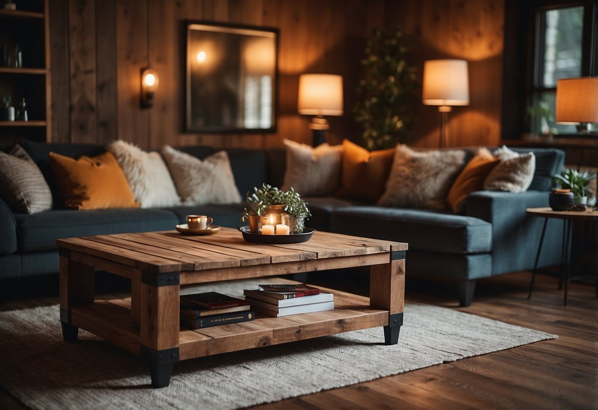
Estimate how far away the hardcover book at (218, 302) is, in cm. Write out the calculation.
Opposite edges: (180, 306), (245, 300)
Physical size: about 25.8 cm
Apparent size = sqrt((245 - 180)^2 + (306 - 300)^2) = 65 px
Focal length: about 700 px
Distance = focal length * physical size / apparent size = 700 * 25.8 / 65 = 277.8 cm
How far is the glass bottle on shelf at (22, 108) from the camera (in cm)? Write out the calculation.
Opposite edges: (22, 97), (22, 121)
Physical size: about 15.3 cm
Apparent size = 121 - 97 = 24 px
Distance = focal length * physical size / apparent size = 700 * 15.3 / 24 = 446.2 cm
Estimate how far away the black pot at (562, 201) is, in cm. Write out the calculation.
Opposite edges: (548, 201), (573, 201)
Physical size: about 14.3 cm
Apparent size = 573 - 548 = 25 px
Distance = focal length * physical size / apparent size = 700 * 14.3 / 25 = 400.4 cm
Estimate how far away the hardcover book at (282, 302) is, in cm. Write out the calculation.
Opposite edges: (243, 295), (333, 297)
Physical size: about 37.7 cm
Apparent size = sqrt((333 - 243)^2 + (297 - 295)^2) = 90 px
Distance = focal length * physical size / apparent size = 700 * 37.7 / 90 = 293.2 cm
